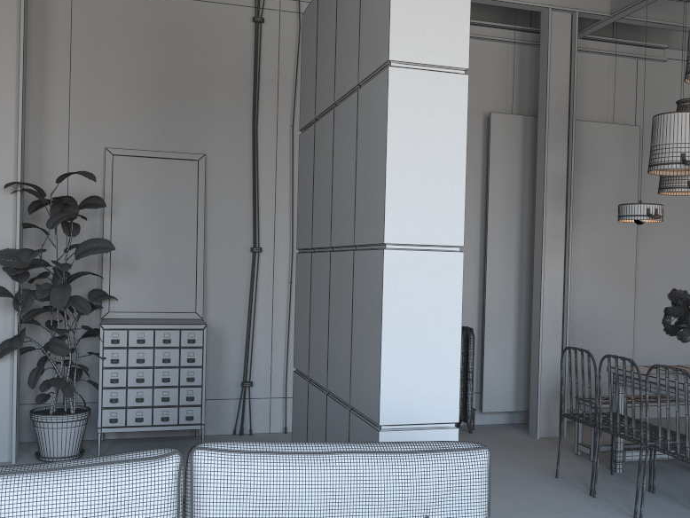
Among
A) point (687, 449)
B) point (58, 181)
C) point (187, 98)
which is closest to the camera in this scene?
point (687, 449)

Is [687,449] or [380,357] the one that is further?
[687,449]

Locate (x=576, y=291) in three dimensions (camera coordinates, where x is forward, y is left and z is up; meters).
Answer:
(7.64, -2.28, -0.32)

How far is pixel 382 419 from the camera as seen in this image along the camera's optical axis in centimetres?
353

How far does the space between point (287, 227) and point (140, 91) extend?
1.69 meters

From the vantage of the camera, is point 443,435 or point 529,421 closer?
point 443,435

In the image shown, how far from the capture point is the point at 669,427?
4504 millimetres

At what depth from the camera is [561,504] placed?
5.02 metres

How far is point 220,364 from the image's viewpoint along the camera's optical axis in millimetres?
6940

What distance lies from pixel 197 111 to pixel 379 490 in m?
5.02

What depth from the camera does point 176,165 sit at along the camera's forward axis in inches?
269

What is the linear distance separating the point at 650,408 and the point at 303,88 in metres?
5.16

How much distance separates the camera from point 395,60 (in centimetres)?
354

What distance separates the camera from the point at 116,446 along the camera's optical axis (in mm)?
6441

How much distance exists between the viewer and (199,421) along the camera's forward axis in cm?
623

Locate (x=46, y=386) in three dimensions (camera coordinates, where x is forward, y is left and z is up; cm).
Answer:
(594, 221, -95)

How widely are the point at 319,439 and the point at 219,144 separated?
323 cm

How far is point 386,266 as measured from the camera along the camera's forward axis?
3532mm

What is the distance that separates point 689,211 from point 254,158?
4620mm

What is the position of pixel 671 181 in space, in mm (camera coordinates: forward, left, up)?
(5686, -2403, 571)

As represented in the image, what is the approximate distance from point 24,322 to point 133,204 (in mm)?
1357

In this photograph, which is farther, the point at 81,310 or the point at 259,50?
the point at 259,50

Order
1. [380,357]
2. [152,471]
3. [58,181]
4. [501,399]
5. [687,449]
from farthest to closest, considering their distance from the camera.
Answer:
[501,399], [58,181], [687,449], [380,357], [152,471]
